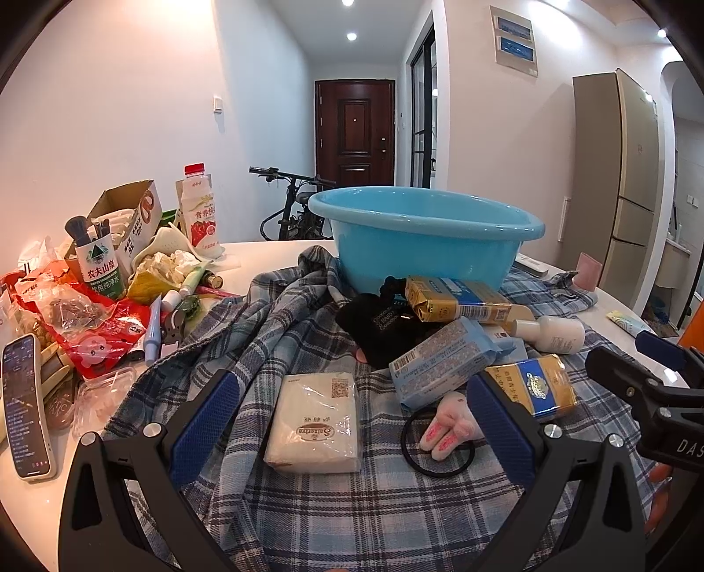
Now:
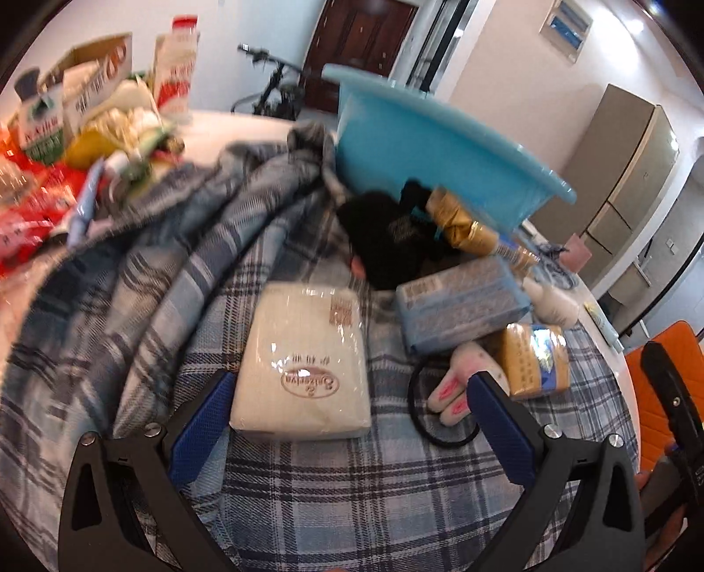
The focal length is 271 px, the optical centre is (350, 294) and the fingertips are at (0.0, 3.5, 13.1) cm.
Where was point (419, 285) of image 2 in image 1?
[403, 358]
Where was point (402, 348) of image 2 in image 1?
[399, 408]
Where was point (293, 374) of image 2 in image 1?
[304, 428]
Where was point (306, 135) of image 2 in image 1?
[311, 257]
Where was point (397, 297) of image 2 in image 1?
[390, 371]
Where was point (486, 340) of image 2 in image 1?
[464, 387]
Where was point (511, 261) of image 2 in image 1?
[480, 316]
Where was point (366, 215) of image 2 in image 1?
[355, 316]
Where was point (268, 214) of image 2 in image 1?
[284, 329]
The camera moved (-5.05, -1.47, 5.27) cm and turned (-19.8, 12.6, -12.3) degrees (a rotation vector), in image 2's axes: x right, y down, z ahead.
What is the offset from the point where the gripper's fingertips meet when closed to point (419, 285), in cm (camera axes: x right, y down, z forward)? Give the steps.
In image 1: (403, 358)
Lens distortion: small
Corrected for the turn = (403, 358) rotated by (19.8, -12.6, 12.3) degrees = (338, 266)
Disparity in x = 338 - 419 = -81 px
Pixels from centre = 338 - 350 = -12 px
Depth = (focal length * move right - pixels from centre * move ahead) / disparity = (271 * (-5.05) - (-12) * 5.27) / (-81) = (-1368.55 - (-63.24)) / (-81) = -1305.31 / (-81) = 16.1 cm
Right of the camera = (x - centre x) * depth / focal length = (419 - 350) * 16.1 / 271 = 4.1 cm
Down from the camera = (y - centre y) * depth / focal length = (285 - 294) * 16.1 / 271 = -0.5 cm
From the fingertips = (right, down, depth) - fingertips = (4.1, -0.5, 16.1) - (0.0, 3.5, 13.1) = (4.1, -4.0, 3.0) cm
Between the fingers? no
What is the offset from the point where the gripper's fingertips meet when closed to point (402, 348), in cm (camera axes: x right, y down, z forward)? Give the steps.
In image 1: (399, 408)
Lens distortion: small
Corrected for the turn = (399, 408) rotated by (19.8, -12.6, 12.3) degrees = (324, 309)
Disparity in x = 324 - 402 = -78 px
Pixels from centre = 324 - 350 = -26 px
Depth = (focal length * move right - pixels from centre * move ahead) / disparity = (271 * (-5.05) - (-26) * 5.27) / (-78) = (-1368.55 - (-137.02)) / (-78) = -1231.53 / (-78) = 15.8 cm
Right of the camera = (x - centre x) * depth / focal length = (402 - 350) * 15.8 / 271 = 3.0 cm
Down from the camera = (y - centre y) * depth / focal length = (348 - 294) * 15.8 / 271 = 3.1 cm
From the fingertips = (right, down, depth) - fingertips = (3.0, 3.1, 15.8) - (0.0, 3.5, 13.1) = (3.0, -0.4, 2.7) cm
Between the fingers? no
